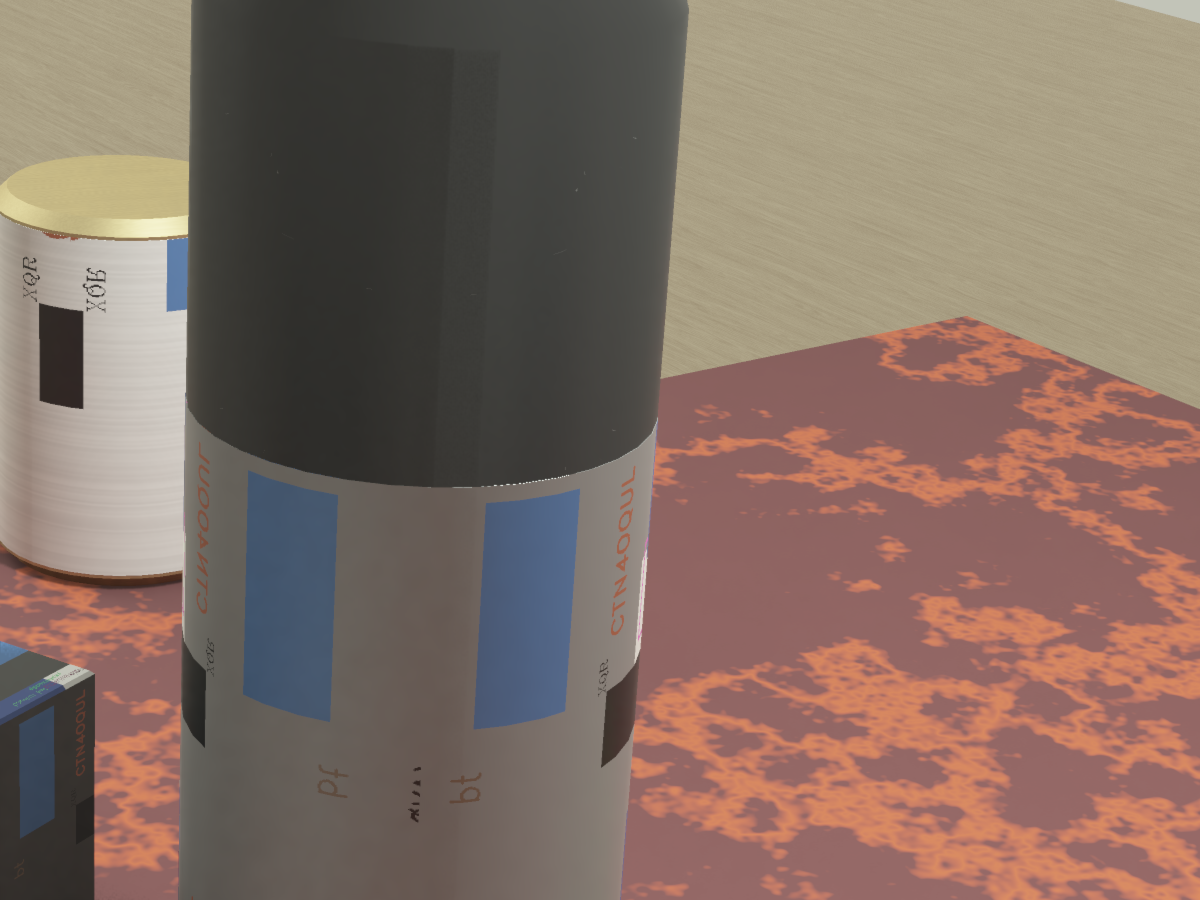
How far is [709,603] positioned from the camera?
33.02 inches

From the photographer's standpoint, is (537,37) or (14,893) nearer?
(537,37)

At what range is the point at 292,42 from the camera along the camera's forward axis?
1.549 feet

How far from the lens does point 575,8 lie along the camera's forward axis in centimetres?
47.4

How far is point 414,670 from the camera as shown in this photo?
506mm

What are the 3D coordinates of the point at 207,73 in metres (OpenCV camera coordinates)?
(-0.067, -0.065, 0.491)

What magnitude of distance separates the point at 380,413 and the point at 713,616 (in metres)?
0.353

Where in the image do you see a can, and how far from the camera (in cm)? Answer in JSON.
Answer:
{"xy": [94, 367], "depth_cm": 79.4}

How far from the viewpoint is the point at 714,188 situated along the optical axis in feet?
14.308

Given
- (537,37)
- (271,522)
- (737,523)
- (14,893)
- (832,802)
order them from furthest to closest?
(737,523) → (832,802) → (14,893) → (271,522) → (537,37)

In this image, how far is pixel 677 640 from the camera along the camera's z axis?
813 mm

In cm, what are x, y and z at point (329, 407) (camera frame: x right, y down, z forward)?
(-4.6, -0.7, 49.1)

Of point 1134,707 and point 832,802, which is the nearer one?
point 832,802

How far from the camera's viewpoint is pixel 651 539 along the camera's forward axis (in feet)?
2.892

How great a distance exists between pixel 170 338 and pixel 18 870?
0.770 feet

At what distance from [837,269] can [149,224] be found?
128.39 inches

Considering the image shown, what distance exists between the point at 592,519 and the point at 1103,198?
13.257 feet

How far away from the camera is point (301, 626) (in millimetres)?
507
